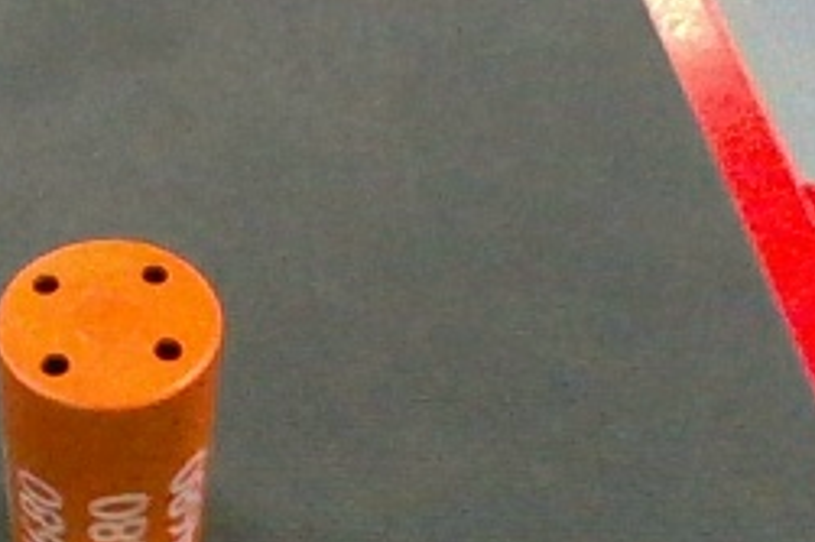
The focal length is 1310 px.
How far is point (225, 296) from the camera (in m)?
0.371
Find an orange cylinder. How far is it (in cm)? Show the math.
Pixel: (105, 326)
Endpoints: (4, 428), (212, 428)
Size in the image = 212 - 4 = 208 px
True size ≈ 4.1 cm
Depth = focal length · true size / size in the image = 1310 · 4.1 / 208 = 25.8 cm
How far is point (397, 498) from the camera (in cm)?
32.3
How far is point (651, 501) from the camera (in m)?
0.329
